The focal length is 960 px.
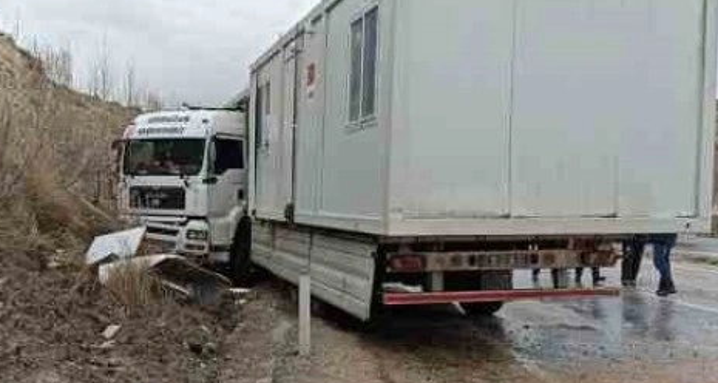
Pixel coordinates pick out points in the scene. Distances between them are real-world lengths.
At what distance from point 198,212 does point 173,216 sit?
43 centimetres

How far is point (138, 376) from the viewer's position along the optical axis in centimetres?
699

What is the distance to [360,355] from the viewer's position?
8429 millimetres

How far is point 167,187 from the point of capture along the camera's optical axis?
48.0ft

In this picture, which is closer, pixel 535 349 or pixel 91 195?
pixel 535 349

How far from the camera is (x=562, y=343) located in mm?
9471

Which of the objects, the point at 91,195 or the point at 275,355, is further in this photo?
the point at 91,195

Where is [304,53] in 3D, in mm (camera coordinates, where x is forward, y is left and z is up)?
(10441, 592, 1507)

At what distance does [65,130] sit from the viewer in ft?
50.7

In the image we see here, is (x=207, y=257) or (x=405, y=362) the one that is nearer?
(x=405, y=362)

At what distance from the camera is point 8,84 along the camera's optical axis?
744 inches

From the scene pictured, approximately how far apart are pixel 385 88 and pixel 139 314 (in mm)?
3378

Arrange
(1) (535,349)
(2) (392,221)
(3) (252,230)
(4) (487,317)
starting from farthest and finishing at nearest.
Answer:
(3) (252,230) > (4) (487,317) > (1) (535,349) > (2) (392,221)

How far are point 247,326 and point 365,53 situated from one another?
11.5 feet

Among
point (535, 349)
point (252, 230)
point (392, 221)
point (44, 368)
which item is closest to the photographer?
point (44, 368)

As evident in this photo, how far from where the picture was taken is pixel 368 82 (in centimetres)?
818

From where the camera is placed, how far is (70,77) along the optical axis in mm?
17848

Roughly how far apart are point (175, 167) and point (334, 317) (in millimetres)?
5378

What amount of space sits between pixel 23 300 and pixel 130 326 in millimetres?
1044

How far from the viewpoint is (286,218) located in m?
11.1

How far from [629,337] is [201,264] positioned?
22.2ft

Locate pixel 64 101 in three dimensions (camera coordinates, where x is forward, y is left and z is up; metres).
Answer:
(16.45, 5.16, 1.58)

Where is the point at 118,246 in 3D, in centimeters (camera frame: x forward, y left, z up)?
(1051, 269, -61)
